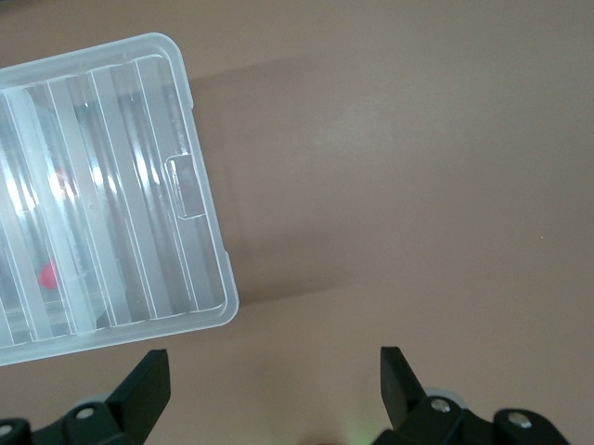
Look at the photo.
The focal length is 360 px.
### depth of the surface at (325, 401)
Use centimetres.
70.3 centimeters

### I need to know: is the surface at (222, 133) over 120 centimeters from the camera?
nope

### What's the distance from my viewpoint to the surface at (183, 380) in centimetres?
70.9 centimeters

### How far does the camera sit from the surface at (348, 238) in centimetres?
65.7 centimeters

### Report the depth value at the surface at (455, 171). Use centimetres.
63.3 centimeters

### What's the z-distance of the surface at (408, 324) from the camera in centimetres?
67.4 centimeters

